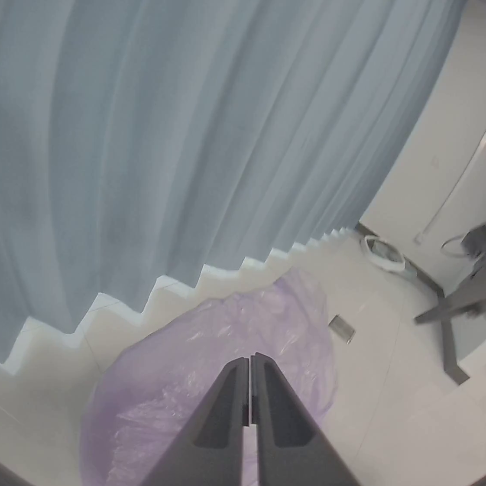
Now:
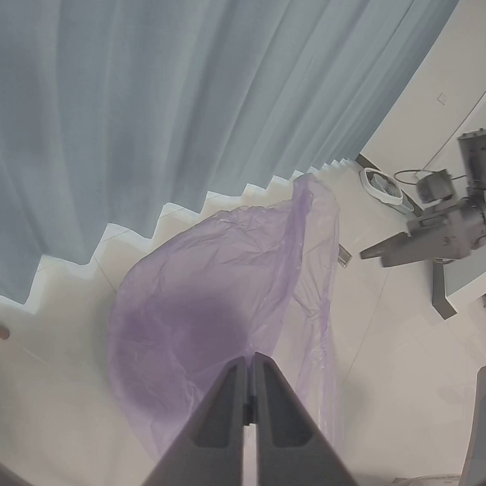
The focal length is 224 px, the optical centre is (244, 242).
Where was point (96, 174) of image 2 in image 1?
[89, 244]
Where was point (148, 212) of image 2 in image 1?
[140, 285]
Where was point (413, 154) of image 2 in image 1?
[412, 218]
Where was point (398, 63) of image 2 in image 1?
[391, 131]
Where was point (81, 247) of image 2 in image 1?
[67, 316]
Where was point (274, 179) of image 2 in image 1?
[273, 252]
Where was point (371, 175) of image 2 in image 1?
[371, 242]
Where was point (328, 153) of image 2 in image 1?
[327, 223]
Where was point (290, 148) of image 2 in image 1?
[289, 221]
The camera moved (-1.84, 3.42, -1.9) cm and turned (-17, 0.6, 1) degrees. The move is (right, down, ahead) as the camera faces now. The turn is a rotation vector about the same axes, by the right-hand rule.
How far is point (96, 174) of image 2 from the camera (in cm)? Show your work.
In image 1: (89, 244)
Lens distortion: too large to triangulate
Depth ≈ 43.0 cm
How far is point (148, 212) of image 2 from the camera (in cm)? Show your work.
In image 1: (140, 285)
Lens distortion: too large to triangulate
Depth ≈ 56.5 cm
